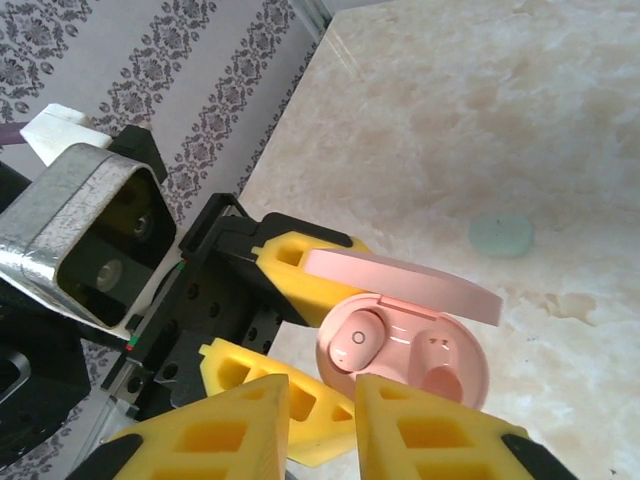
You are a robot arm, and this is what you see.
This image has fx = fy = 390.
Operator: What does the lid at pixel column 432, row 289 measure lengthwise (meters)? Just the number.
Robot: 0.055
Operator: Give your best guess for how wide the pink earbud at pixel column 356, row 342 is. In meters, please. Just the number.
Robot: 0.015
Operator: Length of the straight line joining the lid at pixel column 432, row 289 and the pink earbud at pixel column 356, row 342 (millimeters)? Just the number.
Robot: 43
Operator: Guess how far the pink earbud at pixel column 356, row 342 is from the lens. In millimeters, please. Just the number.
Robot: 132
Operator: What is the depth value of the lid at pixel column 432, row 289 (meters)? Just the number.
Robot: 0.099
